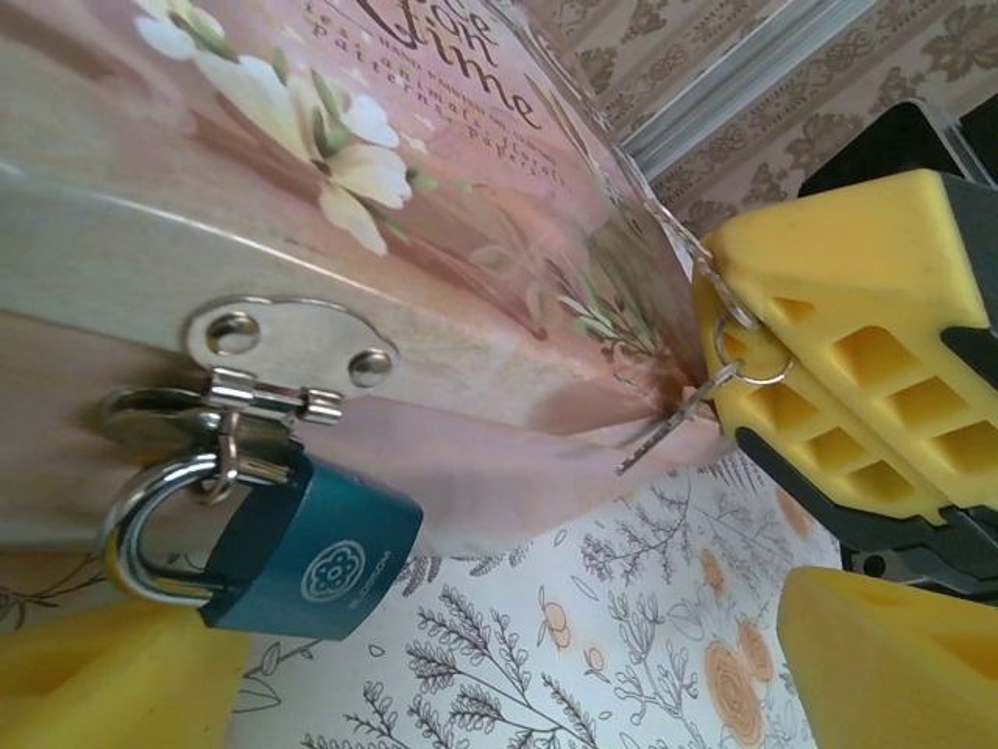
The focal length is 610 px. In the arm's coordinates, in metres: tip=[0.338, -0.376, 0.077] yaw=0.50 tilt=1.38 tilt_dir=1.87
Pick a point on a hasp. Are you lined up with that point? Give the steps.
Hasp: pixel (281, 353)
Spot straight below the gripper: (308, 699)
Offset right in the image ≈ -0.050 m
Offset up in the image ≈ 0.004 m
Image right, in the arm's axes = (cos(yaw), sin(yaw)) = (cos(0.50), sin(0.50)) = (0.878, 0.479)
Image up, in the arm's axes = (-sin(yaw), cos(yaw)) = (-0.479, 0.878)
Move = offset right × image right + offset up × image up = -0.050 × (0.878, 0.479) + 0.004 × (-0.479, 0.878) = (-0.046, -0.020) m
Goal = tip + move = (0.338, -0.376) + (-0.046, -0.020) = (0.292, -0.396) m
Length of the move = √((-0.046)² + (-0.020)²) = 0.050 m
Lined up (within 0.02 m)? 0.050 ≥ 0.02, so no
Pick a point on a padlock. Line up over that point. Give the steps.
Padlock: pixel (309, 556)
Spot straight below the gripper: (308, 699)
Offset right in the image ≈ -0.032 m
Offset up in the image ≈ -0.005 m (measured in the arm's xy plane; from this camera angle, the point appears above the landing spot)
Image right, in the arm's axes = (cos(yaw), sin(yaw)) = (cos(0.50), sin(0.50)) = (0.878, 0.479)
Image up, in the arm's axes = (-sin(yaw), cos(yaw)) = (-0.479, 0.878)
Move = offset right × image right + offset up × image up = -0.032 × (0.878, 0.479) + (-0.005) × (-0.479, 0.878) = (-0.026, -0.020) m
Goal = tip + move = (0.338, -0.376) + (-0.026, -0.020) = (0.312, -0.396) m
Length of the move = √((-0.026)² + (-0.020)²) = 0.033 m
Lined up to begin with (within 0.02 m)? 0.033 ≥ 0.02, so no
